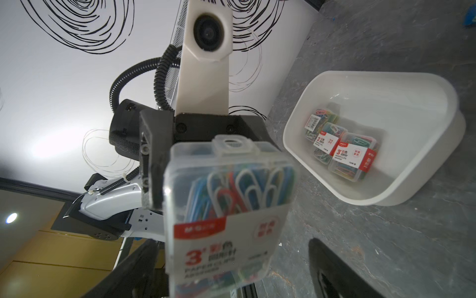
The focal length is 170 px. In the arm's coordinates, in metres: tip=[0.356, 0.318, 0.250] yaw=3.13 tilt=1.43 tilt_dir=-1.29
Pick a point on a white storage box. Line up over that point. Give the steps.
White storage box: at (402, 108)
Going straight down, the gripper lands at: (449, 282)
Gap right in the image ≈ 0.079 m (measured parallel to the ground, though from here the point appears left of the landing spot)
Gap up in the image ≈ 0.180 m
Image right, in the arm's axes = (cos(yaw), sin(yaw)) = (cos(3.13), sin(3.13)) = (-1.000, 0.012)
Image up, in the arm's axes = (-sin(yaw), cos(yaw)) = (-0.012, -1.000)
Move = gap right * image right + gap up * image up = 0.079 * (-1.000, 0.012) + 0.180 * (-0.012, -1.000) = (-0.081, -0.179) m
New position = tip + move = (0.356, 0.318) + (-0.081, -0.179) = (0.275, 0.139) m
Distance to move = sqrt((-0.081)^2 + (-0.179)^2) = 0.196 m
Already lined up (within 0.02 m)? 0.196 >= 0.02, so no
